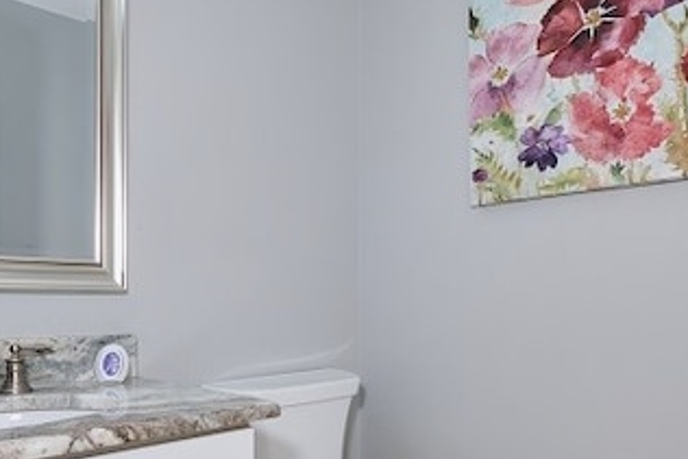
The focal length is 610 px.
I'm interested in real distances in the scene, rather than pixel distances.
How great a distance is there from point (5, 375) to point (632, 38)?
1.54 metres

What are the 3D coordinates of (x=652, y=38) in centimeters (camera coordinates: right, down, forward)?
(69, -42, 136)

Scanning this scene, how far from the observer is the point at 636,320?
134cm

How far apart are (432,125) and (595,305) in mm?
730

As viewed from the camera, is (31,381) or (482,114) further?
(482,114)

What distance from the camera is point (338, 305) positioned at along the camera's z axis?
194 cm

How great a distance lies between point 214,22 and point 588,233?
112 centimetres

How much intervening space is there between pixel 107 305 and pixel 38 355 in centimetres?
19

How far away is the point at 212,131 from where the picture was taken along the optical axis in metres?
1.71

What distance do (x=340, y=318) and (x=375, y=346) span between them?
0.14 meters

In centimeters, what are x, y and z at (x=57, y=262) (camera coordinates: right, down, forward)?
(-62, 8, 143)

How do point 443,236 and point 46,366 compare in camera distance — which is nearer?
point 46,366

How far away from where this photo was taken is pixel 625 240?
1378mm

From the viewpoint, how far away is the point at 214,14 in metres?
1.75

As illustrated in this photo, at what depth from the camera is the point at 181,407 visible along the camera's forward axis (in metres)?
1.06

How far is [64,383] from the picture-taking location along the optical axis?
54.0 inches

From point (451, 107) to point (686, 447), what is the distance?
1.09 meters

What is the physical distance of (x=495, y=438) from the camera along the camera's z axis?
1.58m

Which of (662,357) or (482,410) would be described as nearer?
(662,357)

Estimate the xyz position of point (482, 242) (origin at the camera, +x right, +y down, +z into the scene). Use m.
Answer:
(0.39, 0.04, 1.67)

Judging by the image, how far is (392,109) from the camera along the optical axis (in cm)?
197
